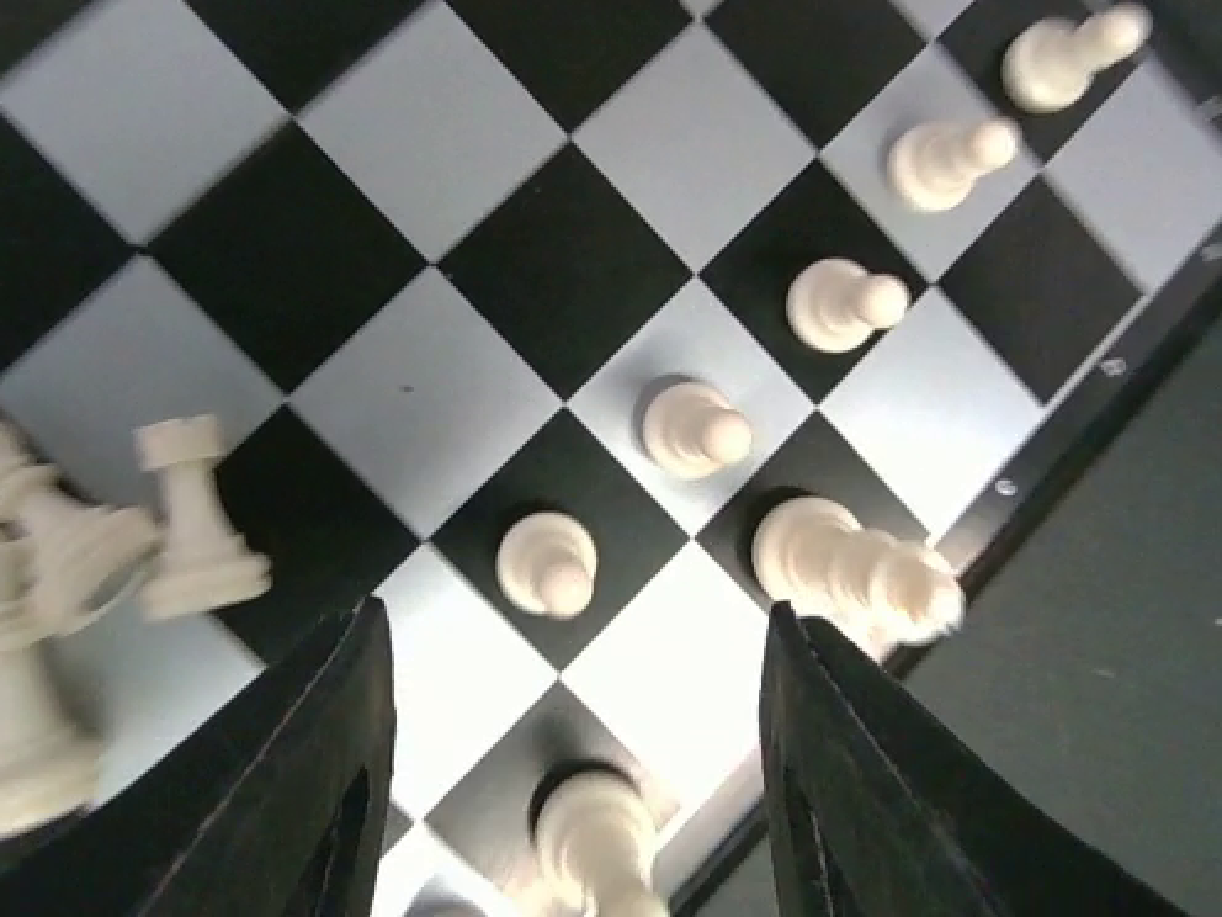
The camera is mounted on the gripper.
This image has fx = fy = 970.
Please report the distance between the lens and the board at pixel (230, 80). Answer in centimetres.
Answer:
15.3 cm
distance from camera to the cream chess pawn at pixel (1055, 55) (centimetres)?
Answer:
17.0 cm
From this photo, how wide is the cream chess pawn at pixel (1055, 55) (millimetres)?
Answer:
14 mm
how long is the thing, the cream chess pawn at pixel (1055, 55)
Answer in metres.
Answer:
0.024 m
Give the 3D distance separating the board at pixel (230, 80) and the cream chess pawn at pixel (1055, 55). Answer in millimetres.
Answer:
141 mm
